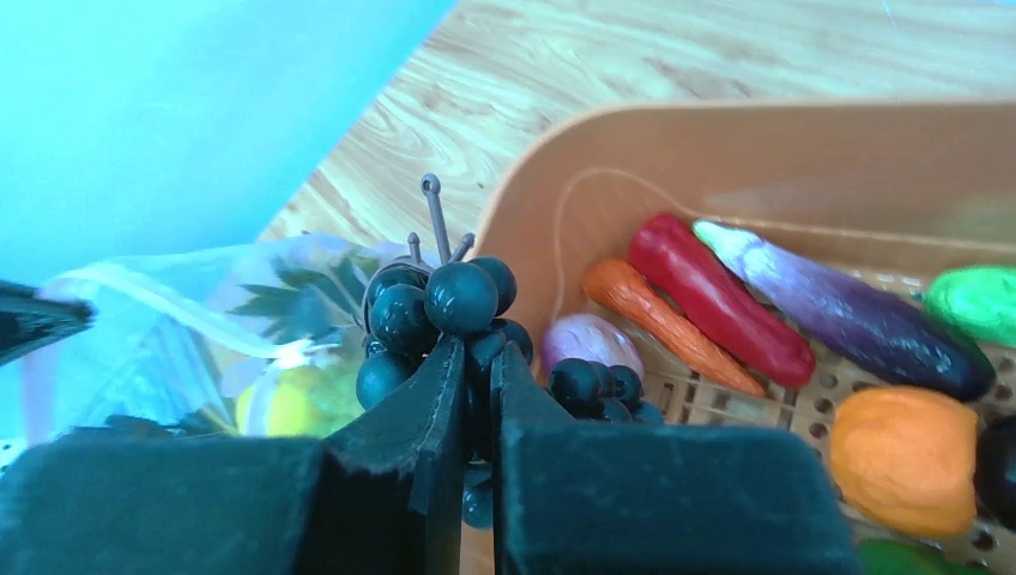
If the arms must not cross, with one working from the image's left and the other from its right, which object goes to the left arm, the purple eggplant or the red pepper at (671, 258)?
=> The red pepper.
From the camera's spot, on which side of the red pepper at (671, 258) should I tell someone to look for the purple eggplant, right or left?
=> Right.
